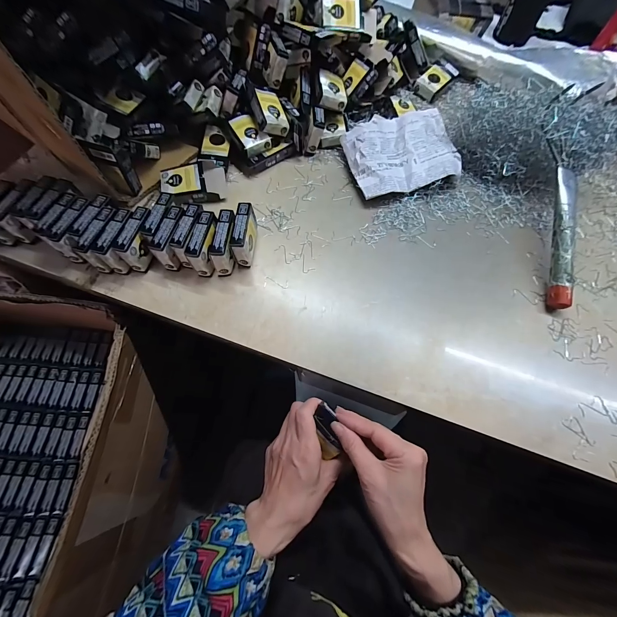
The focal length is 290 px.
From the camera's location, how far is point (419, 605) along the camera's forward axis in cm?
25.7

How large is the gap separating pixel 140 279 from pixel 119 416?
0.671ft

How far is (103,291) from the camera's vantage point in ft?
1.318

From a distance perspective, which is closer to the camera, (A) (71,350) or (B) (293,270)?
(B) (293,270)

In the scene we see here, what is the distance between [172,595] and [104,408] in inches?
9.18

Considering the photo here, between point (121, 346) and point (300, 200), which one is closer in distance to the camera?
point (121, 346)

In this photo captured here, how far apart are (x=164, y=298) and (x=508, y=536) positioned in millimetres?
946

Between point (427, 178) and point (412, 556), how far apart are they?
495 millimetres

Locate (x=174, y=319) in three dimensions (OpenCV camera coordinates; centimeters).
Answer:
(-18.1, 1.5, 39.0)

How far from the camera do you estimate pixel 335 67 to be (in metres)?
0.511

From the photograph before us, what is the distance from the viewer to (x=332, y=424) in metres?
0.312

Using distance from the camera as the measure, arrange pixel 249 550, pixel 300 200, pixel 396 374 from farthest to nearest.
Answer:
pixel 300 200
pixel 396 374
pixel 249 550

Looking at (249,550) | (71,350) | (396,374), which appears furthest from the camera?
(71,350)

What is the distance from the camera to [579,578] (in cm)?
58.2

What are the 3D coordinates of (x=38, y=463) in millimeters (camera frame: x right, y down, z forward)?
(-437, 251, 467)

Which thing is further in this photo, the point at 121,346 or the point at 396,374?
the point at 121,346

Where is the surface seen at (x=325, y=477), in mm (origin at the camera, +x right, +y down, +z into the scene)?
(19, 182, 312)

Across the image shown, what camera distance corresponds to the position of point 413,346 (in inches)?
15.14

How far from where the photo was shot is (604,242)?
46.1 cm

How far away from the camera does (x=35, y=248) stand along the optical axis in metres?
0.424

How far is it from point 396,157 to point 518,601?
0.983m

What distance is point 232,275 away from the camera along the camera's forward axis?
0.419m

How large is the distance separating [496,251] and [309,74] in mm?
431
